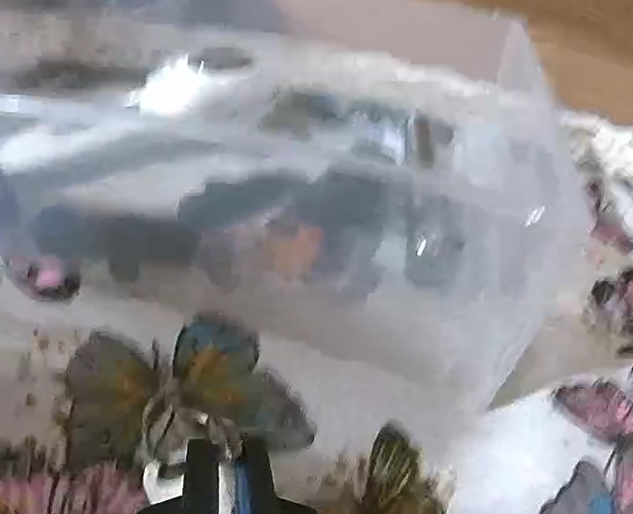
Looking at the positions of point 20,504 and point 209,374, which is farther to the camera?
point 209,374

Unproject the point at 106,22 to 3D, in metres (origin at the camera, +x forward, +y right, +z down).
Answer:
(0.293, -0.114, -0.138)

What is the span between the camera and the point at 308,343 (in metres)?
0.178

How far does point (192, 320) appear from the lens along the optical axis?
0.182m

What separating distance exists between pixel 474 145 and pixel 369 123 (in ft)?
0.182

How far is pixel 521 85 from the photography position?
212 millimetres

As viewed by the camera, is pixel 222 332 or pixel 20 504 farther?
pixel 222 332

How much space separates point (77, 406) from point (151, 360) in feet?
0.089

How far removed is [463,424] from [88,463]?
11.1 cm

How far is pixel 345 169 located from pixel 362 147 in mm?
146

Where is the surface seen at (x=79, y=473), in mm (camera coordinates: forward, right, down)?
(138, -64, 59)

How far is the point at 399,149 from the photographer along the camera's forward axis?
0.277 metres

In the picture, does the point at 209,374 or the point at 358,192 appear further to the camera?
the point at 209,374

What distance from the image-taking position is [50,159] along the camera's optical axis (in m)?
0.151

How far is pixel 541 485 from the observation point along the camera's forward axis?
151 millimetres

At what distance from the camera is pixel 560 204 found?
0.127m

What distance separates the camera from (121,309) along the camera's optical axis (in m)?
0.182
